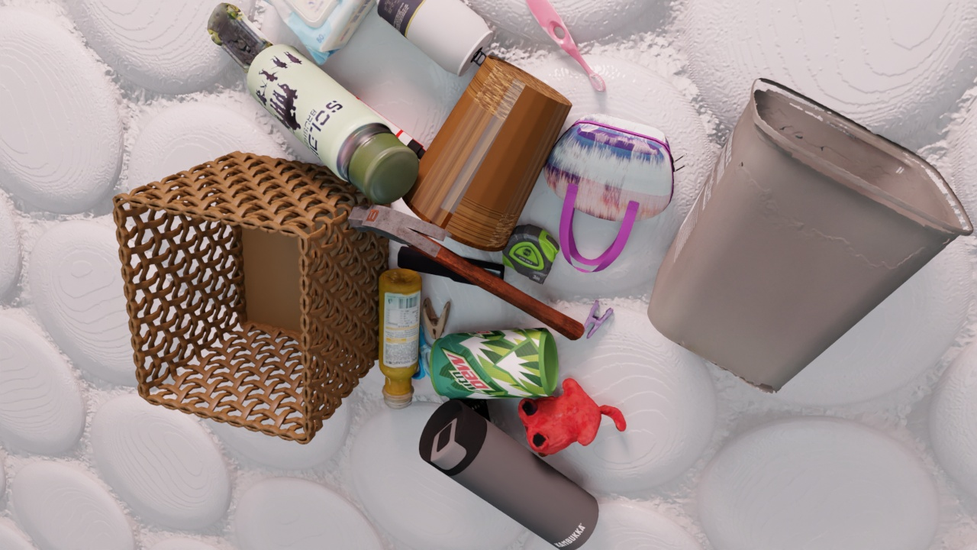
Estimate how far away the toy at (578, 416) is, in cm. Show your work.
Endpoints: (528, 445), (619, 409)
True size ~ 12.3 cm
Size in pixels = sqrt((619 - 528)**2 + (445 - 409)**2) = 98 px
Focal length ~ 700 px
Depth = focal length * true size / size in pixels = 700 * 12.3 / 98 = 87.9 cm
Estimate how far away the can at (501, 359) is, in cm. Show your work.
Endpoints: (429, 363), (558, 363)
True size ~ 15.9 cm
Size in pixels = 558 - 429 = 129 px
Depth = focal length * true size / size in pixels = 700 * 15.9 / 129 = 86.3 cm
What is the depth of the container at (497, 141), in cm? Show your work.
Endpoints: (533, 75), (451, 238)
True size ~ 19.3 cm
Size in pixels = sqrt((533 - 451)**2 + (238 - 75)**2) = 182 px
Depth = focal length * true size / size in pixels = 700 * 19.3 / 182 = 74.2 cm
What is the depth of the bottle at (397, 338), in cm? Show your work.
Endpoints: (399, 267), (399, 408)
True size ~ 17.9 cm
Size in pixels = 408 - 267 = 141 px
Depth = focal length * true size / size in pixels = 700 * 17.9 / 141 = 88.9 cm
